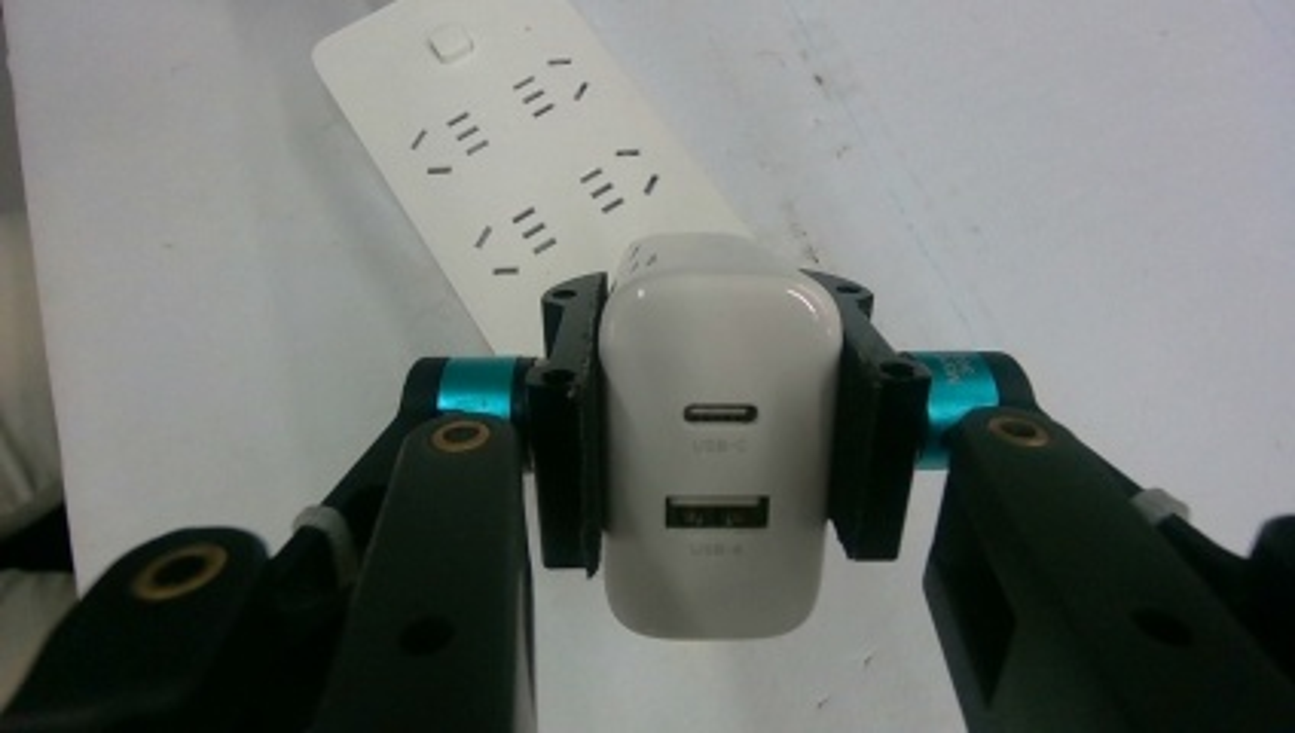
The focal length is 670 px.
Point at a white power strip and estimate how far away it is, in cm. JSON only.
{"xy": [536, 169], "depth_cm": 21.3}
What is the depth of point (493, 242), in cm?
20.6
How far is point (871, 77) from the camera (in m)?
0.259
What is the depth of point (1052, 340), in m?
0.229
